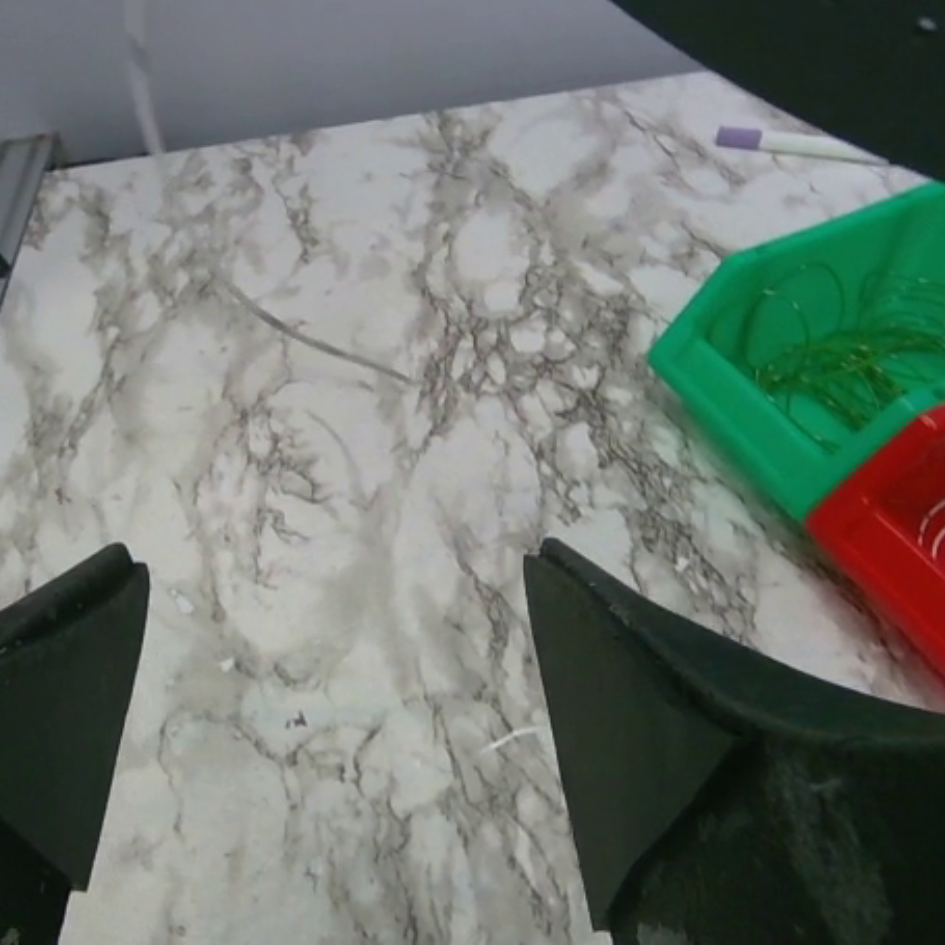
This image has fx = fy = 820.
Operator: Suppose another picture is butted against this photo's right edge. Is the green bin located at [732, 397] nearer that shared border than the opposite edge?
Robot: yes
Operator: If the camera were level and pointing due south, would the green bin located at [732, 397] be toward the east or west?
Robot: west
